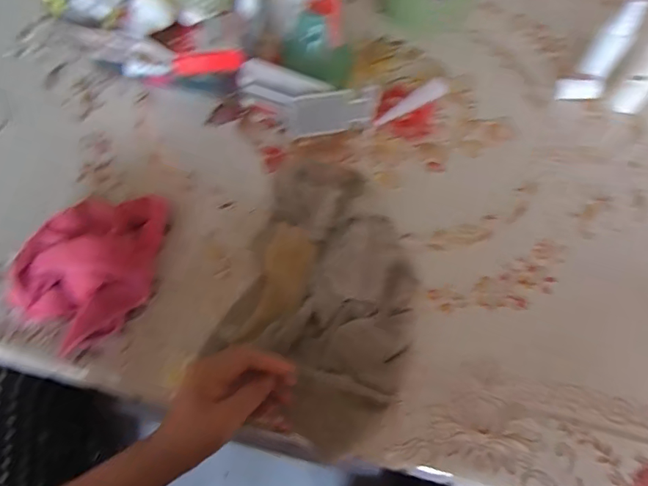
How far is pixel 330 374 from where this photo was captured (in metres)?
0.443

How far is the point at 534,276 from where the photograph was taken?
20.36 inches

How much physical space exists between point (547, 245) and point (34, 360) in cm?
53.3

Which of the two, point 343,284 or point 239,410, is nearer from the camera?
point 239,410

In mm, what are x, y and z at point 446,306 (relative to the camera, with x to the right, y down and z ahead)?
(124, 65, 495)

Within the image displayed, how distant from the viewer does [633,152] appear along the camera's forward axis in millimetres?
606

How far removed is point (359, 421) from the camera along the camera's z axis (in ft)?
1.427

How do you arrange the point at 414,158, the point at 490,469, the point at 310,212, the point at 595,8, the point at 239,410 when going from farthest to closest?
the point at 595,8, the point at 414,158, the point at 310,212, the point at 490,469, the point at 239,410

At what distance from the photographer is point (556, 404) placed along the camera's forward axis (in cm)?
46.0

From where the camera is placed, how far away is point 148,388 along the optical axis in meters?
0.466

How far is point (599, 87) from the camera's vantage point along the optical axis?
0.608 m

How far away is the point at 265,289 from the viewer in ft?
1.597

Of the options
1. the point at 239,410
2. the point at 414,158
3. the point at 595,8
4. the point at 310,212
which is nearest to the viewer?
the point at 239,410

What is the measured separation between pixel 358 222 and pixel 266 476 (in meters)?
0.640

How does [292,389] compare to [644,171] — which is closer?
[292,389]

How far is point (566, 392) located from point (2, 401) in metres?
0.559

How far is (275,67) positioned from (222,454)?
0.725 metres

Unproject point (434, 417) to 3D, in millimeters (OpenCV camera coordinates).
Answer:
(101, 161, 449)

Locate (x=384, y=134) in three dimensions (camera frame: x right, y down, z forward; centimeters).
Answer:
(7.1, -12.9, 58.2)

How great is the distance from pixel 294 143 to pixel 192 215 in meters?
0.149

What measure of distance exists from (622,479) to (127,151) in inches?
23.62

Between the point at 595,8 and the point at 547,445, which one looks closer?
the point at 547,445

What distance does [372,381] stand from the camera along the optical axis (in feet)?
1.459
